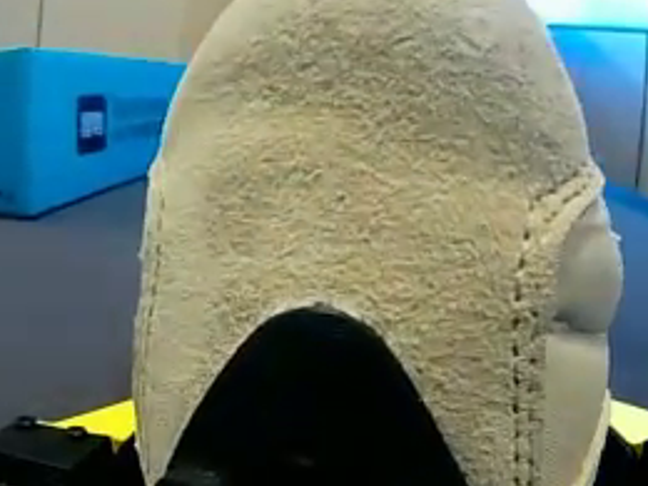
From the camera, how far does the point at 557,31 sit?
187.4cm

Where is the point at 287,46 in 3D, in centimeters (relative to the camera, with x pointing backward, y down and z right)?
(-4.9, -1.9, -0.4)

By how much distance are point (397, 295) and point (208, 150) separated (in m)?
0.024

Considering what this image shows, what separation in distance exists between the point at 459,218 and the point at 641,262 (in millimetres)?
366

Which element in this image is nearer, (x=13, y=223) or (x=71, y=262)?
(x=71, y=262)

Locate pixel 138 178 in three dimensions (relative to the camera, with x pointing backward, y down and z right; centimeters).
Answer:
(-58.1, -7.1, -21.6)

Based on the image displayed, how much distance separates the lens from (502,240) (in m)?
0.046

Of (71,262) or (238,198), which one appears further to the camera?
(71,262)

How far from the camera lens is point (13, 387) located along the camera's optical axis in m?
0.169

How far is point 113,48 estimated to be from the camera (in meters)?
2.411

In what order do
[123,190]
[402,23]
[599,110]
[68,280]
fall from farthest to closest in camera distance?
[599,110]
[123,190]
[68,280]
[402,23]

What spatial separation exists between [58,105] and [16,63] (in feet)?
0.200

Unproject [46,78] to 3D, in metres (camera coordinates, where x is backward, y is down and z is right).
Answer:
(-0.382, -0.131, -0.236)

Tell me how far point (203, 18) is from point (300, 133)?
288.3 cm

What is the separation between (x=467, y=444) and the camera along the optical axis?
0.047 m

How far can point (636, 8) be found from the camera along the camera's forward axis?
1.453 m

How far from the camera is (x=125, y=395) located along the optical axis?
0.581 feet

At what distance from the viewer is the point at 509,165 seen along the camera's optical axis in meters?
0.046

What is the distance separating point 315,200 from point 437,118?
1.4 centimetres

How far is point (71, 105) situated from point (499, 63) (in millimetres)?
467

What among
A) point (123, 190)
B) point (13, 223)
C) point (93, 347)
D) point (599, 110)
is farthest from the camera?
point (599, 110)

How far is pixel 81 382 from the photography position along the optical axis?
0.591 feet

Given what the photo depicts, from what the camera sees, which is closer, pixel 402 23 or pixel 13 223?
pixel 402 23
